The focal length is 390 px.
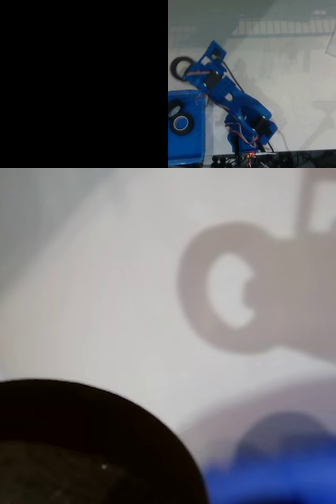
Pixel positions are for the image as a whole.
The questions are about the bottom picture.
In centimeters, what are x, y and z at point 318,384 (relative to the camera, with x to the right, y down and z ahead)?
(7.4, 2.4, 18.9)

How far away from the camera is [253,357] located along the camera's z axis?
0.213 m

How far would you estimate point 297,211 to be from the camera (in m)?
0.170

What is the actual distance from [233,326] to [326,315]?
0.054m

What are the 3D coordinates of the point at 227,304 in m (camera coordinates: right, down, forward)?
(0.033, -0.018, 0.215)

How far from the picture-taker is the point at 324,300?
17.6cm

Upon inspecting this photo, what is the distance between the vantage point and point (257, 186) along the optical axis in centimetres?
17.9

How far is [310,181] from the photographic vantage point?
0.533ft

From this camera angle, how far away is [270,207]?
0.178 metres

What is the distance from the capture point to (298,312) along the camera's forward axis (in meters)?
0.187

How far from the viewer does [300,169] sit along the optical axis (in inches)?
6.45

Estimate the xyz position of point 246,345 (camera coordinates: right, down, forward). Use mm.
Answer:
(44, 5, 214)

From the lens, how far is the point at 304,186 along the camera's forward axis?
16.5cm
